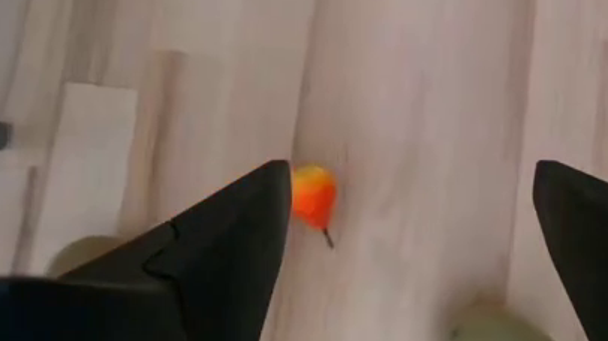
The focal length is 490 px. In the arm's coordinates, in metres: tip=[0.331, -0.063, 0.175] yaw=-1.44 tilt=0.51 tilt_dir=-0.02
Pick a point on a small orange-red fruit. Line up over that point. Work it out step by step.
Small orange-red fruit: pixel (312, 192)
Spot straight below the gripper: (366, 181)
Gap right in the picture ≈ -0.031 m
Gap up in the picture ≈ -0.006 m
Picture right, in the arm's axes = (cos(yaw), sin(yaw)) = (cos(-1.44), sin(-1.44)) = (0.130, -0.991)
Picture up, in the arm's axes = (-sin(yaw), cos(yaw)) = (0.991, 0.130)
Move = gap right · picture right + gap up · picture up = -0.031 · (0.130, -0.991) + (-0.006) · (0.991, 0.130) = (-0.010, 0.030) m
Goal = tip + move = (0.331, -0.063) + (-0.010, 0.030) = (0.321, -0.033) m
Distance to move = √((-0.010)² + 0.030²) = 0.032 m
Lined up before the move (within 0.02 m)? 0.032 ≥ 0.02, so no
